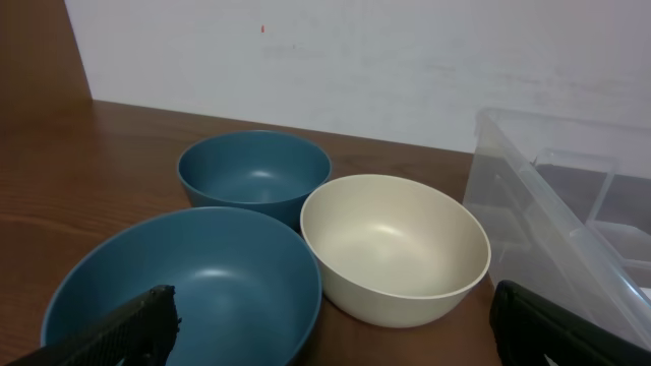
would 30 centimetres of forward travel leave the gripper short of the container at pixel x=556, y=198
no
What's the camera's distance to the dark blue bowl at pixel x=256, y=171? A rough figure will do. Don't use digits.
forty-five centimetres
sideways move needed to align with the container at pixel x=556, y=198? A rough figure will do. Don't use digits.
sixteen centimetres to the right
how far is the dark blue bowl at pixel x=256, y=171 off the gripper centerline, left or right? A rough figure will do. Don't use digits.
ten centimetres to the left
